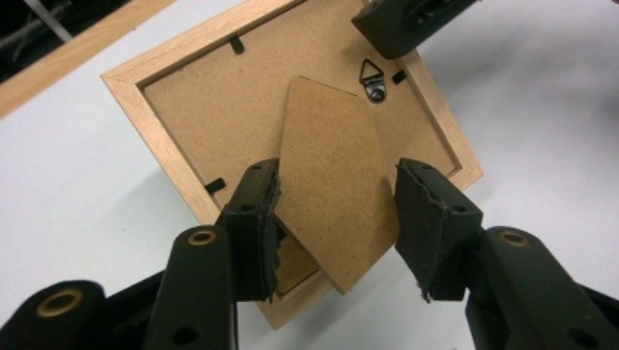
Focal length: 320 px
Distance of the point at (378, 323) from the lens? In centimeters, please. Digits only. 14.7
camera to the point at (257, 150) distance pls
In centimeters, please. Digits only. 12.3
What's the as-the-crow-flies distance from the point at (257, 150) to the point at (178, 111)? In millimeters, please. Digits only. 32
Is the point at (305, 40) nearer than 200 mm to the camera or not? Yes
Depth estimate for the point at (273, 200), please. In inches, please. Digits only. 3.1
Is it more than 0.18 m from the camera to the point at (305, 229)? No
